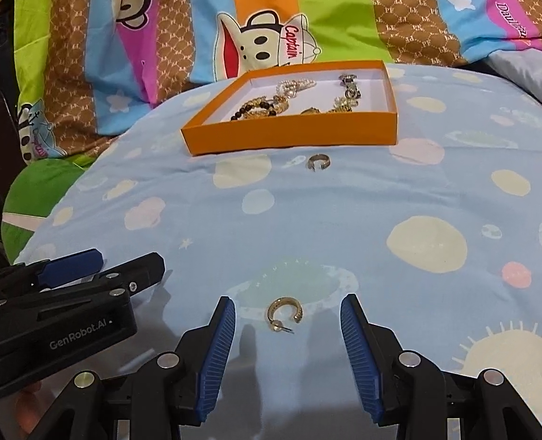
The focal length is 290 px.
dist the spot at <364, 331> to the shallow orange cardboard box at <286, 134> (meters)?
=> 0.204
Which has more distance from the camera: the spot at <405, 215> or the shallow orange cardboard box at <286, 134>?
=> shallow orange cardboard box at <286, 134>
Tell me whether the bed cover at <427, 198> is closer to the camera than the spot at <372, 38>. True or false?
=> True
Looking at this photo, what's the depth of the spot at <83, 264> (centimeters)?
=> 18.7
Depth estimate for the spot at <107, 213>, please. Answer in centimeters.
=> 26.5
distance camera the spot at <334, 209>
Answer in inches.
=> 7.5
